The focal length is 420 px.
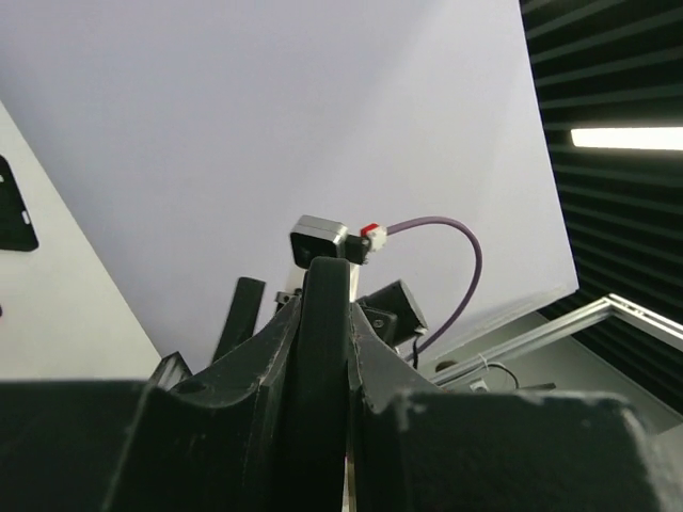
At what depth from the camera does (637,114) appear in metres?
2.116

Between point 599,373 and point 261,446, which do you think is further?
point 599,373

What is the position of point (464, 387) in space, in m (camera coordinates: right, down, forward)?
(0.276, 0.279, 0.919)

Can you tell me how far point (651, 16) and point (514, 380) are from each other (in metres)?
1.934

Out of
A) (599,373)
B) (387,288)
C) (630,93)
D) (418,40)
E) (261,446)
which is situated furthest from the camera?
(599,373)

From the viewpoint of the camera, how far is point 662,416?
2.663 metres

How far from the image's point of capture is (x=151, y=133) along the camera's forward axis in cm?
75.4

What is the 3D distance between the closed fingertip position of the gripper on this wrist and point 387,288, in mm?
252

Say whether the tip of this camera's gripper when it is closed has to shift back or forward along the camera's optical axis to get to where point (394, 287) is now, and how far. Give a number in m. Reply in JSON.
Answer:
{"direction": "forward", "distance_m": 0.243}

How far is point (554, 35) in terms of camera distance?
2416mm

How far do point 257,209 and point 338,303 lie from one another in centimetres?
74.5

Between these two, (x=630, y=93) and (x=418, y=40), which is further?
(x=630, y=93)

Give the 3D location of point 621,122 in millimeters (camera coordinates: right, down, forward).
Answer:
(1517, -745, 2228)

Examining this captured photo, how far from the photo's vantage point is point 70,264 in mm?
665

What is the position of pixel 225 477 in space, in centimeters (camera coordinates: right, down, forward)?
(-1.6, 3.0, 5.7)

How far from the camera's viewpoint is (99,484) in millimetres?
30

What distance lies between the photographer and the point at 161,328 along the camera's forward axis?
33.70 inches

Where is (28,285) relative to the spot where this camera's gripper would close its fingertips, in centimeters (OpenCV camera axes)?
(-41.3, 1.6, 40.8)

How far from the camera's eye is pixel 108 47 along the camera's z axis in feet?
2.323

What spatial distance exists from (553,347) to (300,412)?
12.915ft

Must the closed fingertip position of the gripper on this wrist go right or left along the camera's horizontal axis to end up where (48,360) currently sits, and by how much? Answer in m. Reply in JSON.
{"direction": "left", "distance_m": 0.371}

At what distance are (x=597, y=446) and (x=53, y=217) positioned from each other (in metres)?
0.807

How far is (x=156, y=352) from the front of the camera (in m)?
0.804

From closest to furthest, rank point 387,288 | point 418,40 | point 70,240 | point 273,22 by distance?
point 387,288, point 70,240, point 273,22, point 418,40

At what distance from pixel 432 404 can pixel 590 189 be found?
10.090 ft

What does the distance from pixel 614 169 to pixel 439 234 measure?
6.729 ft

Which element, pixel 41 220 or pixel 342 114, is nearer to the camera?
pixel 41 220
